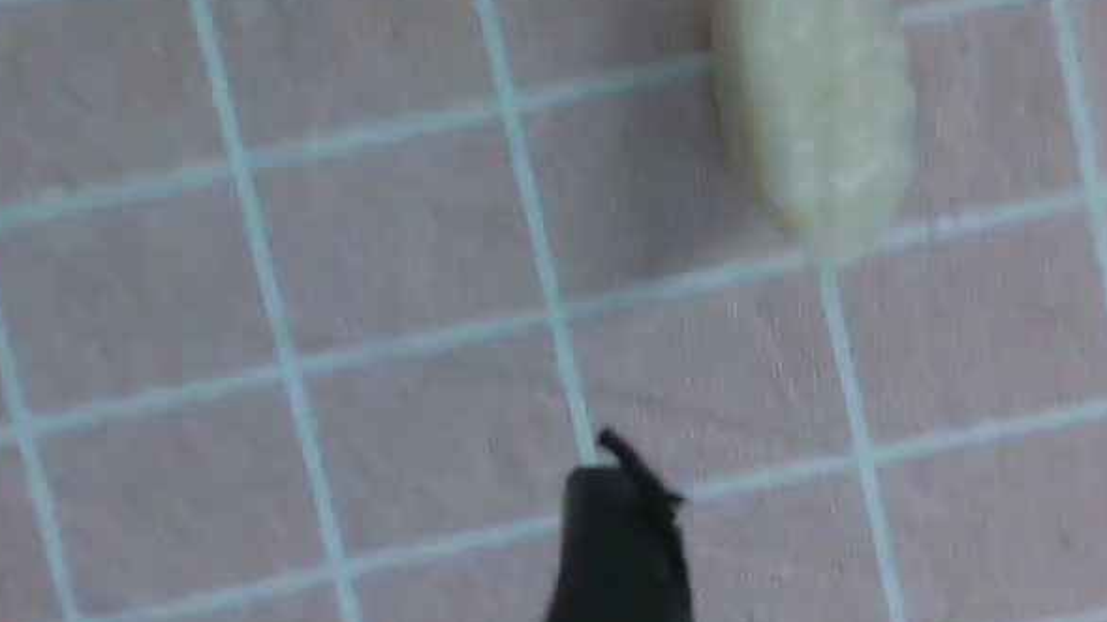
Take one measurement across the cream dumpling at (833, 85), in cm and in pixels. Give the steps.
Actual span ≈ 3.3 cm
Opposite edges: (716, 93), (909, 80)
Span in pixels = sqrt((909 - 716)^2 + (93 - 80)^2) = 193 px
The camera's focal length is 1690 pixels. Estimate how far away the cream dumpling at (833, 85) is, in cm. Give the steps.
Depth = focal length * actual span / span in pixels = 1690 * 3.3 / 193 = 28.9 cm
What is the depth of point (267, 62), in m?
0.294
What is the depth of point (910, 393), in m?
0.304
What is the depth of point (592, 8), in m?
0.295
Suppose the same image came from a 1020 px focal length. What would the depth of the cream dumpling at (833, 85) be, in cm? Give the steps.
Depth = focal length * actual span / span in pixels = 1020 * 3.3 / 193 = 17.4 cm
